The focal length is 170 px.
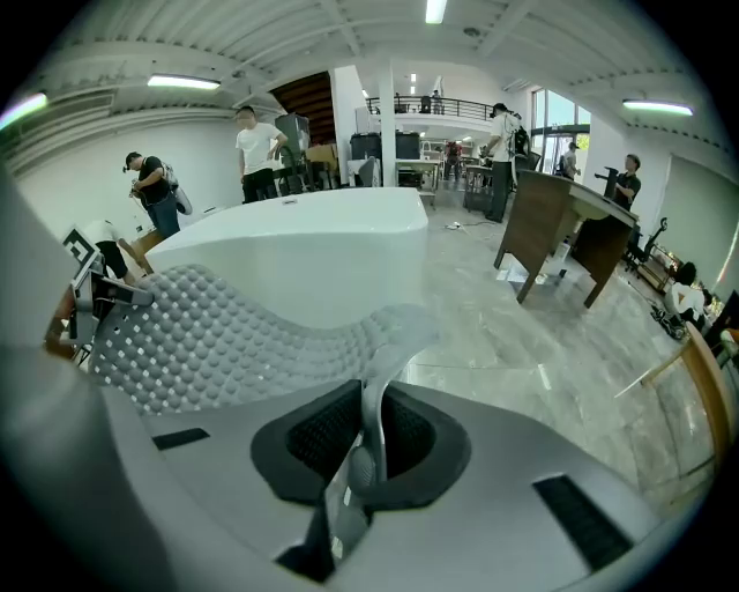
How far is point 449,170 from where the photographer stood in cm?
300.9

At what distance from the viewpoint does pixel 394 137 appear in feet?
7.221

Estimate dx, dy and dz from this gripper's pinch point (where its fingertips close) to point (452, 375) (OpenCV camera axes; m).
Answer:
(0.345, 0.282, 0.510)

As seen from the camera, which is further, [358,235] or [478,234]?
[478,234]

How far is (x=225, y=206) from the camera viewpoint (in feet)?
9.980

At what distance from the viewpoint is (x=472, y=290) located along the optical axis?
1012mm

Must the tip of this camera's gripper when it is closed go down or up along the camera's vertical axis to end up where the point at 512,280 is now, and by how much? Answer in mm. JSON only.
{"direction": "up", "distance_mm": 136}

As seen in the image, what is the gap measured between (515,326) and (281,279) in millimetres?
1092

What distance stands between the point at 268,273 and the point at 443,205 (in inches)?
133.73

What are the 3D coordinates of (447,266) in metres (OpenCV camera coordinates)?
(0.607, -0.191, 1.244)

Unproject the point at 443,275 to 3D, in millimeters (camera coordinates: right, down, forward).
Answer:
(535, -111, 1154)

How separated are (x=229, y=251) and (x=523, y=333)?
1.272m

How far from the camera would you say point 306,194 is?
0.907 meters

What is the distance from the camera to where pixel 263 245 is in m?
0.358

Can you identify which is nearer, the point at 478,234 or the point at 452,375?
the point at 452,375

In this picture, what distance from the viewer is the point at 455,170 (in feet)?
9.808

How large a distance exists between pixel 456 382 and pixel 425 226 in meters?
0.601

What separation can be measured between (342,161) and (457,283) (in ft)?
10.287

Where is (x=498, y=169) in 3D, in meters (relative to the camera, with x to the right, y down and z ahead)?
(1.907, -1.782, 1.863)

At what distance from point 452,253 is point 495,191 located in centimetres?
181.3

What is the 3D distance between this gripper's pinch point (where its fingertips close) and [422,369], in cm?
64.6

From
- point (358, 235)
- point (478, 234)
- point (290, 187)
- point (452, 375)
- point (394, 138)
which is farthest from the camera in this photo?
point (290, 187)

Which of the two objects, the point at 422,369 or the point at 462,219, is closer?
the point at 422,369

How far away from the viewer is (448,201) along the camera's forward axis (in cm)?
290.8

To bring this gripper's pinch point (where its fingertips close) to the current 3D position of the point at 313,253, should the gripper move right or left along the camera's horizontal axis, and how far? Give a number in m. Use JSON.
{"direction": "left", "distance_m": 0.107}

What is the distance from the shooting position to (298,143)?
2615mm

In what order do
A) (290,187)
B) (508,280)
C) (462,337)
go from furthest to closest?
(290,187), (508,280), (462,337)
